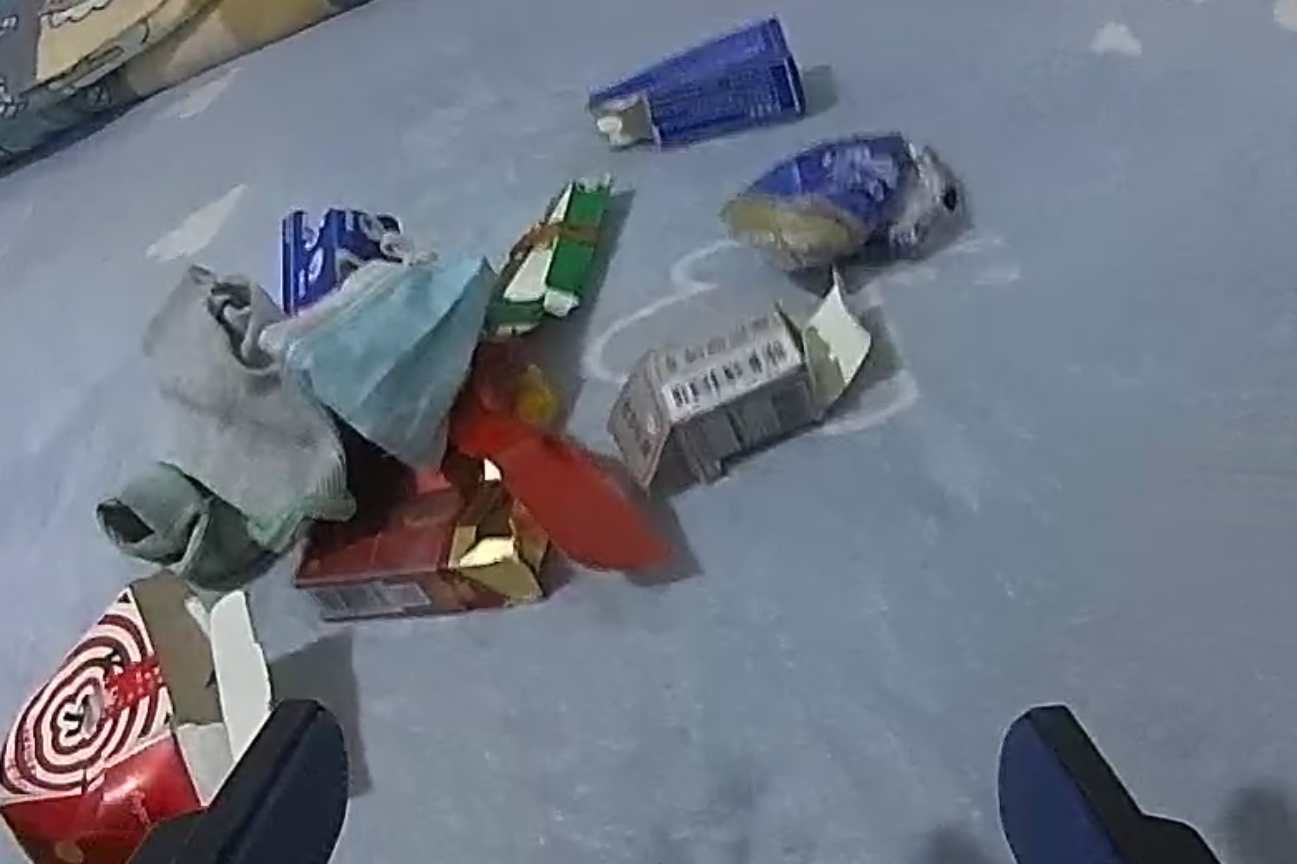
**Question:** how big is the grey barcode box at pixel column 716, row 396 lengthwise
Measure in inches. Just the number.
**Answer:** 3.5

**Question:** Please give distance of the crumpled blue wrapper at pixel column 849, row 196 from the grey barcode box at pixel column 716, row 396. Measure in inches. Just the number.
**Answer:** 4.0

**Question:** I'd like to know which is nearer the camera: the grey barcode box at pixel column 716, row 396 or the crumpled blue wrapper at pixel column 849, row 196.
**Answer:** grey barcode box

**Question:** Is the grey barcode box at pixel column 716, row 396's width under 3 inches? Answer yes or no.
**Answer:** Yes

